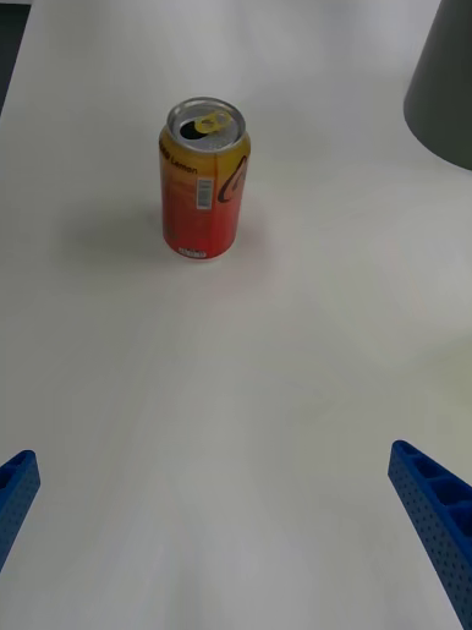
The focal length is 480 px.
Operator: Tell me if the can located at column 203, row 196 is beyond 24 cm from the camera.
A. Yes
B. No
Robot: A
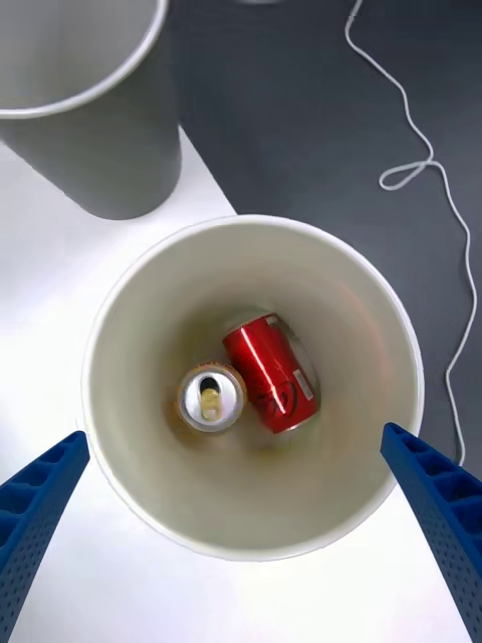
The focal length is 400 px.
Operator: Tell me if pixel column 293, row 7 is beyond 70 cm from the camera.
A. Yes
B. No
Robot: A
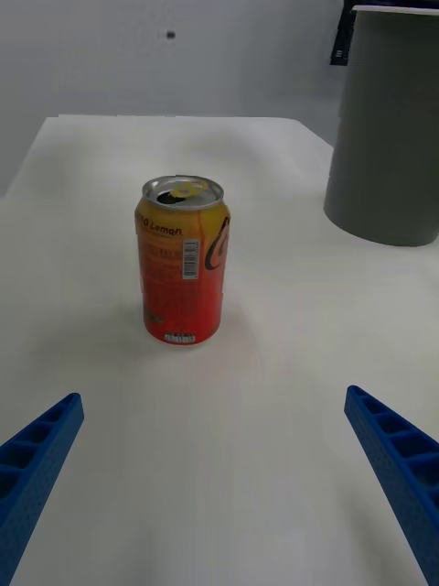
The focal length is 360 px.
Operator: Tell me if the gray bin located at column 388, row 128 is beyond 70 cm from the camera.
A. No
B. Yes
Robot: A
